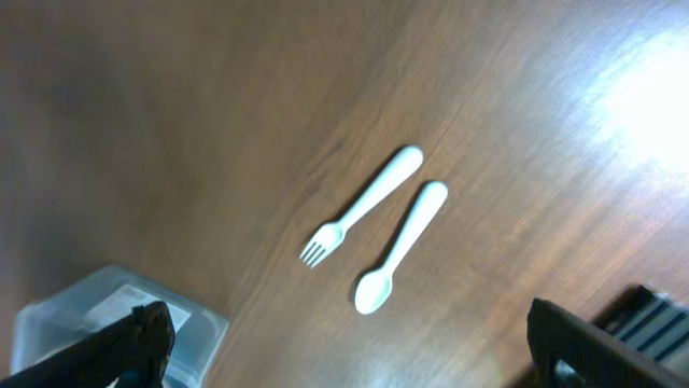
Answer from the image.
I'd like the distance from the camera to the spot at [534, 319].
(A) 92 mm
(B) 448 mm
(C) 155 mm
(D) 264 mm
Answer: A
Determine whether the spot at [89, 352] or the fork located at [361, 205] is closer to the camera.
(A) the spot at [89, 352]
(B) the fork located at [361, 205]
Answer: A
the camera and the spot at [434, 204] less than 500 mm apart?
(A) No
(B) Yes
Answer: B
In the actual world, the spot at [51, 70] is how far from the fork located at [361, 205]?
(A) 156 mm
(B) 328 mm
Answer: B
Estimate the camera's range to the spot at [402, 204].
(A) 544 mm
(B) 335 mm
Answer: B
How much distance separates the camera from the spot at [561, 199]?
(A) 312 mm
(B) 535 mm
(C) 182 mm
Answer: A
